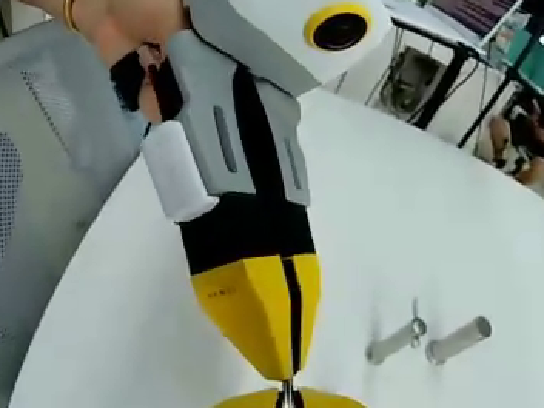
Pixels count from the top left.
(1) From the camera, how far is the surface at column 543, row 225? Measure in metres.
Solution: The depth is 0.470 metres.
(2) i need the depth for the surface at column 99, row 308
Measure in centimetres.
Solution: Roughly 20.5 centimetres.
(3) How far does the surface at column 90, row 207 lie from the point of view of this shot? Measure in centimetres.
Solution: The depth is 30.4 centimetres.
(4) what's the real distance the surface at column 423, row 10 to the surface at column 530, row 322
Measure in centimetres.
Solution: About 75.8 centimetres, straight-line.
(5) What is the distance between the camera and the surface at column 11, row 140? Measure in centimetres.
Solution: Estimated at 20.9 centimetres.
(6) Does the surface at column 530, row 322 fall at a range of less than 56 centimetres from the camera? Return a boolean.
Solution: True
